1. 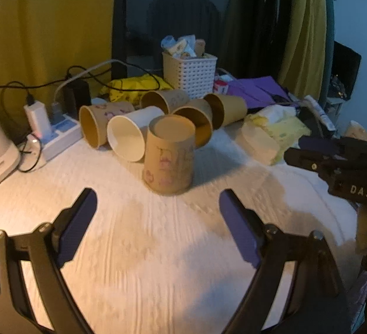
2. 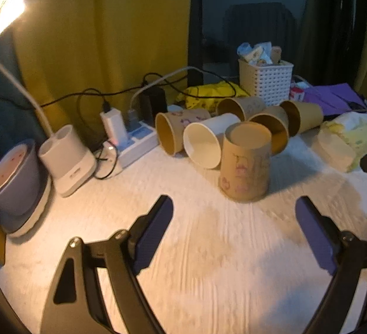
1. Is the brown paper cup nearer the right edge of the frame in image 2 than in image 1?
Yes
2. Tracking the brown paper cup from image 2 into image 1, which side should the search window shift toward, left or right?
Left
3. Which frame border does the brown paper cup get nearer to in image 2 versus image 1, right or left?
Right
